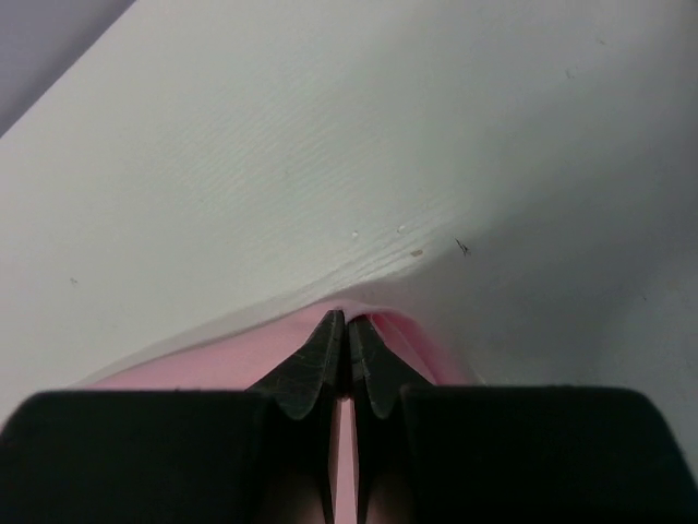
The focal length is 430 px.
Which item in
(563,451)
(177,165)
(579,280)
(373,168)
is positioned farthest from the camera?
(177,165)

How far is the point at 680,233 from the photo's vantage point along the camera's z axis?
13.6 cm

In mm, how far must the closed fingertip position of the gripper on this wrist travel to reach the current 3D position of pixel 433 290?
39

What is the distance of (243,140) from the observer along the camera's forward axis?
183 mm

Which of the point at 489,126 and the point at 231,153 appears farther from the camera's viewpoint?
the point at 231,153

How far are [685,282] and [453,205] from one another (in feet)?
0.255

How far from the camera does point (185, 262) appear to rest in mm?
198

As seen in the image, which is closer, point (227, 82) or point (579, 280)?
point (579, 280)

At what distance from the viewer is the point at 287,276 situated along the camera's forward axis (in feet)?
0.596

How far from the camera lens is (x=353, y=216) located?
6.71 inches

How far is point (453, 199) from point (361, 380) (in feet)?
0.307

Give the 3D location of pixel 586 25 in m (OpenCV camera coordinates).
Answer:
(0.079, -0.077, 0.140)

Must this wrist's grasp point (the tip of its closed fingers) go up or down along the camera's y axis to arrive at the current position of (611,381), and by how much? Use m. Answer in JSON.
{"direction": "down", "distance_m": 0.023}

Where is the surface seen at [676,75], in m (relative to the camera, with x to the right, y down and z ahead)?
(0.103, -0.058, 0.133)

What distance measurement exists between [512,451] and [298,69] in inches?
6.78

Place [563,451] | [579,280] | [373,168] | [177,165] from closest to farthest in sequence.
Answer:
1. [563,451]
2. [579,280]
3. [373,168]
4. [177,165]

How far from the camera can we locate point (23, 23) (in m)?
0.191

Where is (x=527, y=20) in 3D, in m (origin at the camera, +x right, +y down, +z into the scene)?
(0.062, -0.082, 0.145)

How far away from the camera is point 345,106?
16.8 cm

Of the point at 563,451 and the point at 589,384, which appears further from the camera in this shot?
the point at 589,384

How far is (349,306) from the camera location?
0.569 feet

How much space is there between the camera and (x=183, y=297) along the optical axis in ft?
0.654

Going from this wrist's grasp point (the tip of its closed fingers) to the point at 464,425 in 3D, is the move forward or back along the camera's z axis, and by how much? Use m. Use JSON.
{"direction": "back", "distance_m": 0.118}

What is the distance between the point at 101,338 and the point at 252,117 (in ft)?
0.449

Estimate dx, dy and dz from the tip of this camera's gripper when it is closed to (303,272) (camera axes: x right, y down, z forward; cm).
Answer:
(-1.5, -1.4, 3.0)

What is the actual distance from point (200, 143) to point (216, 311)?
76mm

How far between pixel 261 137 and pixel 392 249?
0.073 meters
